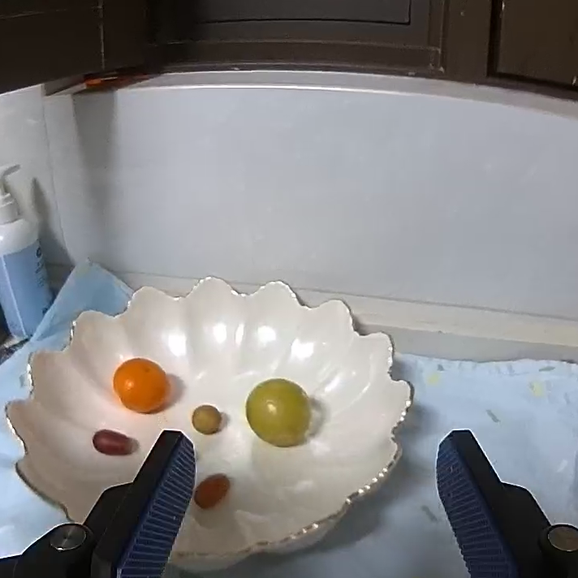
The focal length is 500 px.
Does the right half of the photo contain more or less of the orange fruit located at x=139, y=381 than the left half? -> Less.
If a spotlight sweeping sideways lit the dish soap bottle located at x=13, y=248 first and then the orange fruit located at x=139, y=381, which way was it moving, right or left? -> Right.
